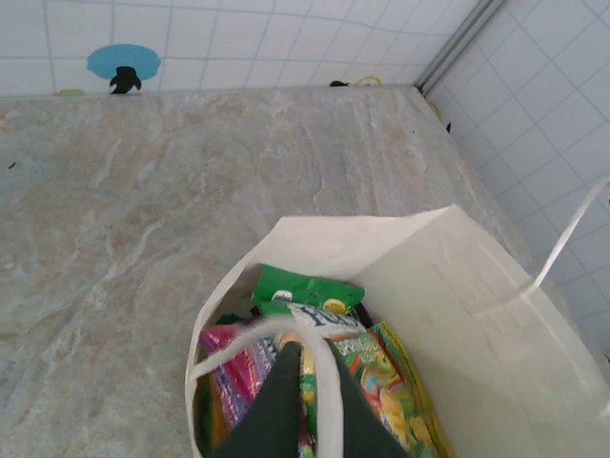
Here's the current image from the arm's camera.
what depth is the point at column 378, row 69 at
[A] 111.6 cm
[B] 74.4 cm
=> [B]
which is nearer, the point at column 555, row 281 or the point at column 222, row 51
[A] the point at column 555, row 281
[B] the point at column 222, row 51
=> [B]
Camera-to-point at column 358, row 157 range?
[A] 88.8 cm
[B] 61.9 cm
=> [B]
